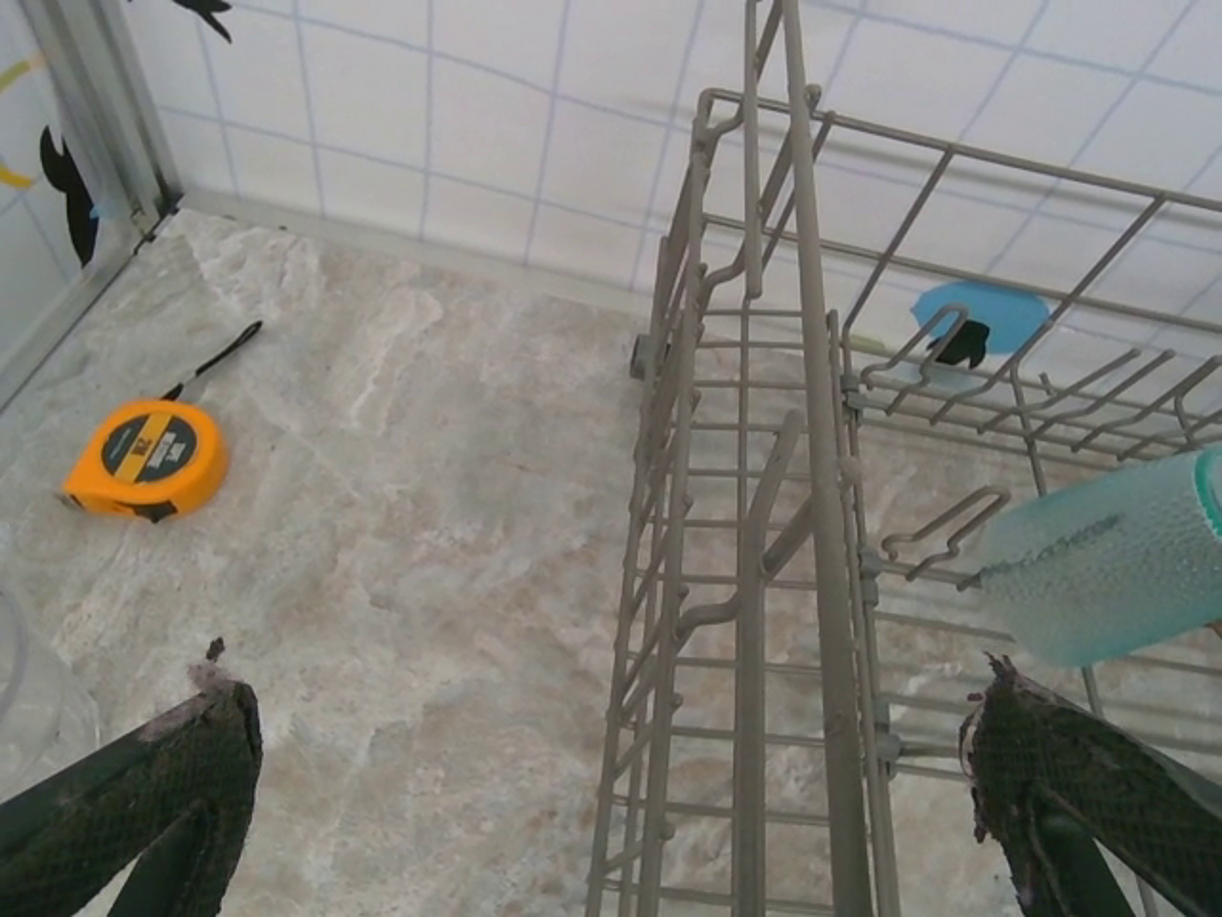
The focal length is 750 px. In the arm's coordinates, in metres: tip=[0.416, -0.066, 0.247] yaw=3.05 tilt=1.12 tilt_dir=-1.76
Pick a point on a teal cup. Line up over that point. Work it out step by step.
Teal cup: pixel (1117, 554)
Where the gripper would land: (505, 910)
Offset right in the picture ≈ 0.222 m
Offset up in the picture ≈ 0.110 m
Picture right, in the arm's axes = (cos(yaw), sin(yaw)) = (cos(3.05), sin(3.05)) = (-0.996, 0.091)
Picture up, in the arm's axes = (-sin(yaw), cos(yaw)) = (-0.091, -0.996)
Move = offset right · picture right + offset up · picture up = 0.222 · (-0.996, 0.091) + 0.110 · (-0.091, -0.996) = (-0.231, -0.089) m
New position = tip + move = (0.416, -0.066) + (-0.231, -0.089) = (0.185, -0.155) m
Distance to move = √((-0.231)² + (-0.089)²) = 0.248 m
Lined up already (within 0.02 m)? 0.248 ≥ 0.02, so no
